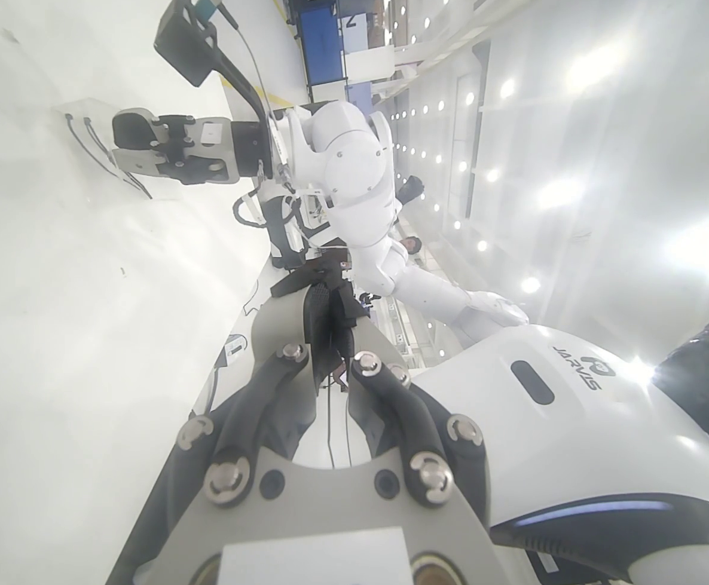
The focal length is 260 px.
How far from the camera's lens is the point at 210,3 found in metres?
0.204

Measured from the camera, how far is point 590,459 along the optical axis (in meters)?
0.301

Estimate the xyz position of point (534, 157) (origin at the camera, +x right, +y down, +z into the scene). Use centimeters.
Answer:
(274.5, -207.9, 434.9)

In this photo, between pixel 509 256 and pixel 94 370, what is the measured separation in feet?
19.340

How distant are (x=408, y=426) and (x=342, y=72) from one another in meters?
6.283

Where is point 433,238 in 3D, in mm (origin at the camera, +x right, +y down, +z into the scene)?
(1809, -1268, 6408)

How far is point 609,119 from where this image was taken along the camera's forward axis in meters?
3.471

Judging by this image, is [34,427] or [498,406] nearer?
[34,427]

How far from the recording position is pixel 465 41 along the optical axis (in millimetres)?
4921

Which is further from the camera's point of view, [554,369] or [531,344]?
[531,344]

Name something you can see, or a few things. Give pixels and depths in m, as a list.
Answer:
- label [312,572]: 0.047 m

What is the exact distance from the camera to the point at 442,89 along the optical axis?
570.0 cm

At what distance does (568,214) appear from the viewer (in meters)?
4.188

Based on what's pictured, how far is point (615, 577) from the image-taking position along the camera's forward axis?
315 mm

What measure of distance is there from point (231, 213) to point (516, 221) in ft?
17.776

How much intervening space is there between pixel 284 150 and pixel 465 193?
6.213m

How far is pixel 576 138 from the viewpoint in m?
3.801

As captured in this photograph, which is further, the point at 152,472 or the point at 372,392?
the point at 152,472
